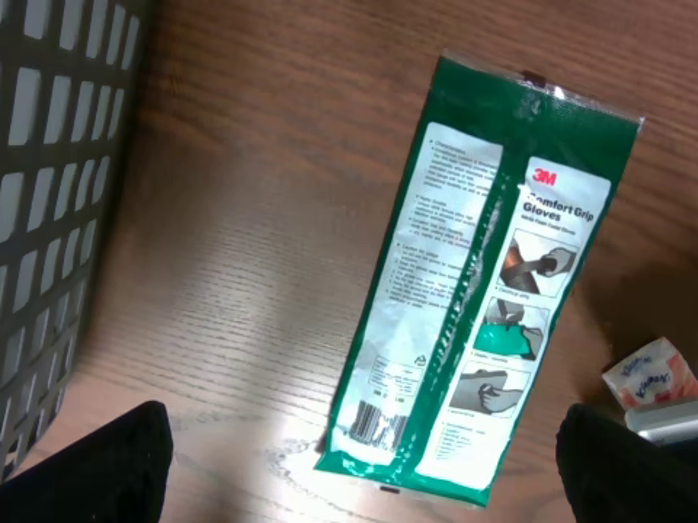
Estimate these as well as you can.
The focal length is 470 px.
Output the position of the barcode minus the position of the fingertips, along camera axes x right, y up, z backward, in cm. (1.2, -8.9, -24.7)
